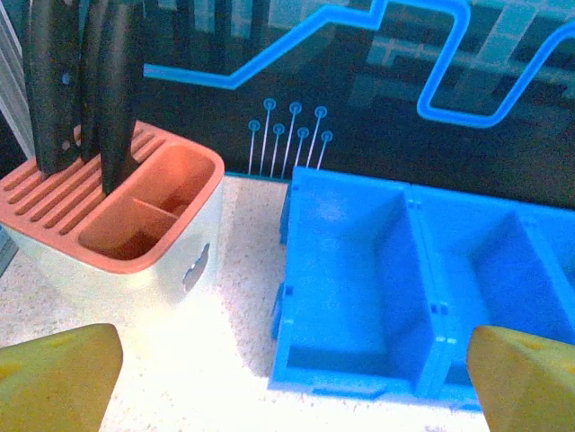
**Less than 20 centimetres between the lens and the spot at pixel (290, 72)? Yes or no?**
No

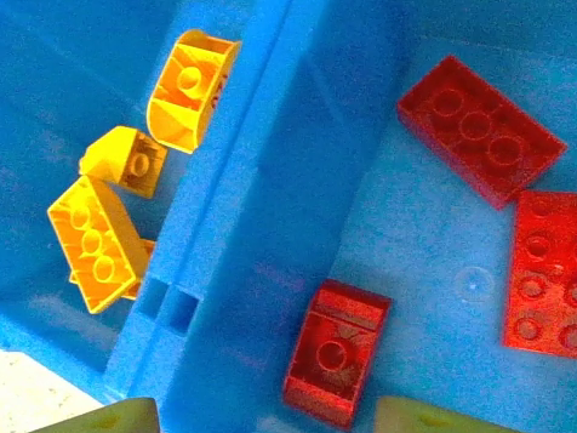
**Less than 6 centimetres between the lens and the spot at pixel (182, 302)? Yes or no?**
No

